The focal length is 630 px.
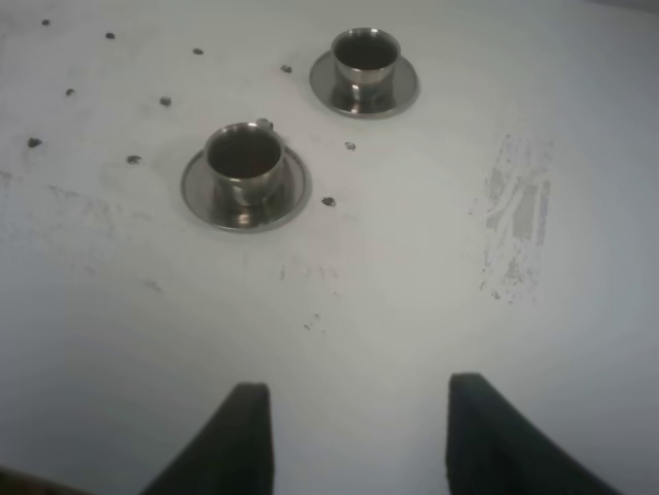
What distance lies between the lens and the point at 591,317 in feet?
1.391

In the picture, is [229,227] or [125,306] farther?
[229,227]

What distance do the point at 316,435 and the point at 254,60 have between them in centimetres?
35.6

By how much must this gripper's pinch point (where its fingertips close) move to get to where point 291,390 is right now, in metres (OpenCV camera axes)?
(-0.027, 0.057, 0.266)

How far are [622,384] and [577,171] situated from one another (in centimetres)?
18.2

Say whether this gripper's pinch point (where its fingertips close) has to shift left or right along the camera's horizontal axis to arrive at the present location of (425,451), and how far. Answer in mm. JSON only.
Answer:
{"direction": "right", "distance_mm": 52}

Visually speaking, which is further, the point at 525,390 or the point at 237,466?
the point at 525,390

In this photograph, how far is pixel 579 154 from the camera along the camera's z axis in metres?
0.516

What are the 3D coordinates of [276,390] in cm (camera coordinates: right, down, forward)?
(-3.4, 8.7, 38.6)

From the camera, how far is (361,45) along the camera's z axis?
54.0 centimetres

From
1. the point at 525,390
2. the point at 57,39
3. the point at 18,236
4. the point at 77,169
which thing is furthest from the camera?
the point at 57,39

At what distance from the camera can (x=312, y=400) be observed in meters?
0.383

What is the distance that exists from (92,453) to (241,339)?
107mm

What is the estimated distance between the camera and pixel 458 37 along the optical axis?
0.608 m

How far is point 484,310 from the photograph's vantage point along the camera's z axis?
1.393 feet

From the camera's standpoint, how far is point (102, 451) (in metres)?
0.362

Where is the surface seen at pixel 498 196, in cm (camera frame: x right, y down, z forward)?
(12.9, -4.0, 48.6)

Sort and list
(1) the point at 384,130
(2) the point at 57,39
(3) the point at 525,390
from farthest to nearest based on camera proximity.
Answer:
(2) the point at 57,39 → (1) the point at 384,130 → (3) the point at 525,390

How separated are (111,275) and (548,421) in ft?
0.979

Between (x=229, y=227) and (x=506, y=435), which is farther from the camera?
(x=229, y=227)

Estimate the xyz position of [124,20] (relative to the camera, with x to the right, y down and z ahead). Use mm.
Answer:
(-199, -219, 608)

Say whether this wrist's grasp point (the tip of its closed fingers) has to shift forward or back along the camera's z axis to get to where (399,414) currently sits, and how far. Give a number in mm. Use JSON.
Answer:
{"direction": "forward", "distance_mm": 260}

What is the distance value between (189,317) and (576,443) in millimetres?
251

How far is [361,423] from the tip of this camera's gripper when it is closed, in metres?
0.266

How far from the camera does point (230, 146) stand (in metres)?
0.467

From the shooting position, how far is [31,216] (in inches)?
18.16

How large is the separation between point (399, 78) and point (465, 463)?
490mm
